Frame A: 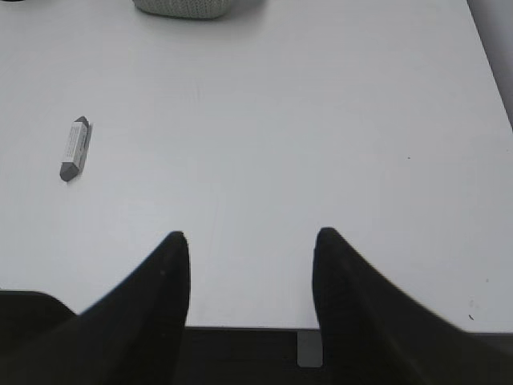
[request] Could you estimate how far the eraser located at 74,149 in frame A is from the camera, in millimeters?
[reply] 359
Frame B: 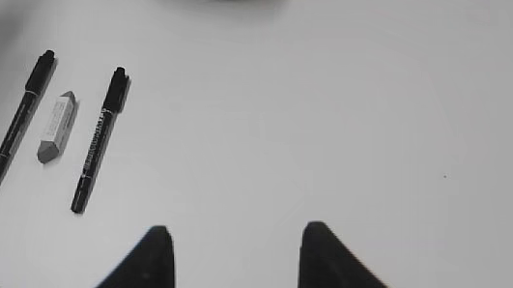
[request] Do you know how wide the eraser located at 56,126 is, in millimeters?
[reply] 20
